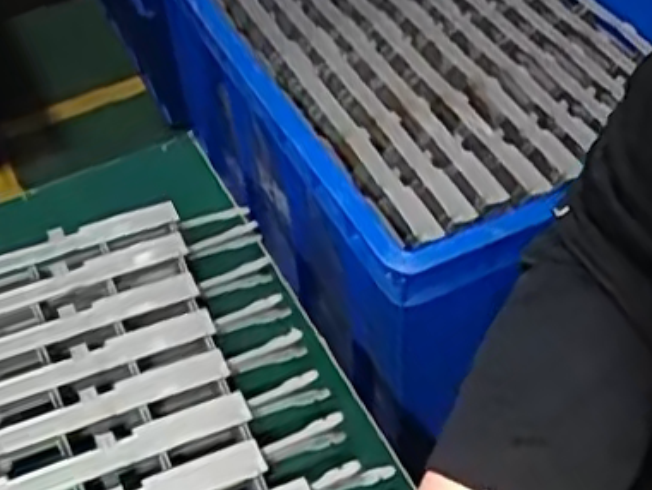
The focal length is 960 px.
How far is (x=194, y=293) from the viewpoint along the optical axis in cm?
59.4

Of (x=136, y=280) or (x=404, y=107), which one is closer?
(x=136, y=280)

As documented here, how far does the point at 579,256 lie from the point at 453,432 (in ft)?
0.308

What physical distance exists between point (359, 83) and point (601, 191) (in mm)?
526

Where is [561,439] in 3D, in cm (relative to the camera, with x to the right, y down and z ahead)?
(9.6, 7.9, 38.8)

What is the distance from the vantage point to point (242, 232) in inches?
25.48

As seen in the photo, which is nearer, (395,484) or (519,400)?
(519,400)

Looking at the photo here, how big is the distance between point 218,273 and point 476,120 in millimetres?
331

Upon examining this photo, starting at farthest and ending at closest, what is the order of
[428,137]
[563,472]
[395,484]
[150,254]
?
[428,137]
[150,254]
[395,484]
[563,472]

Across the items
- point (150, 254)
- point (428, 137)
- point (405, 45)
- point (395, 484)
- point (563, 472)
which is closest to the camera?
point (563, 472)

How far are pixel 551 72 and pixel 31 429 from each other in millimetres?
587

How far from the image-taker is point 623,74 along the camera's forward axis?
88.7 centimetres

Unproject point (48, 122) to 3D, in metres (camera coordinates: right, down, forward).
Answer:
(-0.619, -0.274, 2.144)

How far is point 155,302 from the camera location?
58.7cm

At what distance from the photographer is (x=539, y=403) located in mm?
396

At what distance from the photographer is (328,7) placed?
99.3cm

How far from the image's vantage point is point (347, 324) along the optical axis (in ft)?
2.791

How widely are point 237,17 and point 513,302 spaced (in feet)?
2.020

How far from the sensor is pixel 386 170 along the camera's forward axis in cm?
80.3

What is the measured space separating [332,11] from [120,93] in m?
1.202

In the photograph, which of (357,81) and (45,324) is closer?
(45,324)

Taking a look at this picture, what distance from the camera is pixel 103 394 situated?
531 mm

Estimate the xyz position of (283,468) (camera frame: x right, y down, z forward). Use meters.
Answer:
(-0.024, 0.131, 0.559)
